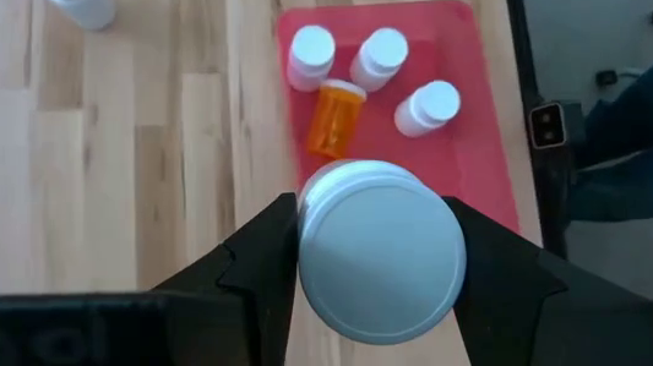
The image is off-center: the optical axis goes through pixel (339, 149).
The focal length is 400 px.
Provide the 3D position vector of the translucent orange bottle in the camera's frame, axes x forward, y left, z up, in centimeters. (36.5, -0.4, 4.9)
